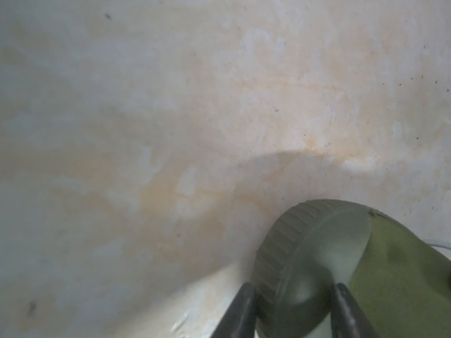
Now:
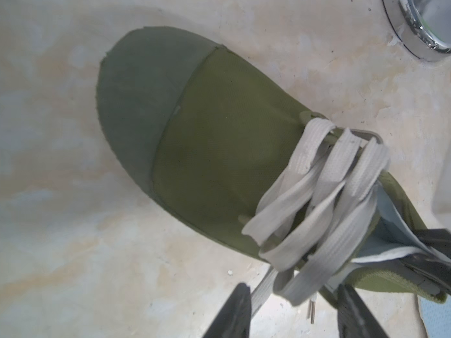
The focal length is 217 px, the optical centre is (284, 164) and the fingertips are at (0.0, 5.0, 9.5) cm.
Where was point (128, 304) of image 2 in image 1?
out of view
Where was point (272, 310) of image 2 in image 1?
out of view
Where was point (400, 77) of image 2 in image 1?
out of view
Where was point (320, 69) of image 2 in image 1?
[406, 159]
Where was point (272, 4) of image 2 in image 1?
[375, 93]
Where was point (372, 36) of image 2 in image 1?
[447, 118]
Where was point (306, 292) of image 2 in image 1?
out of view
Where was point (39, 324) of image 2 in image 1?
out of view
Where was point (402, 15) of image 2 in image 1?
out of view
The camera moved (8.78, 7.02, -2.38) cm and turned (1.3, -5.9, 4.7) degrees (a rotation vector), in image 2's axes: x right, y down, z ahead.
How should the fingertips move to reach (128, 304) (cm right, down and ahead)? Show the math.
Match in image 1: out of view, so can't triangulate
Estimated depth ~ 13.3 cm
Right of the camera ~ -9.6 cm
Down from the camera ~ 8.0 cm
From the fingertips = (right, down, depth) - fingertips = (-9.6, 8.0, 13.3) - (0.0, 5.0, 9.5) = (-9.6, 3.0, 3.8) cm
Between the fingers? no
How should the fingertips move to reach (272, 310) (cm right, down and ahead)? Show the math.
Match in image 1: out of view, so can't triangulate
Estimated depth ~ 17.3 cm
Right of the camera ~ -1.0 cm
Down from the camera ~ 10.8 cm
From the fingertips = (right, down, depth) - fingertips = (-1.0, 10.8, 17.3) - (0.0, 5.0, 9.5) = (-1.0, 5.8, 7.8) cm
Between the fingers? no
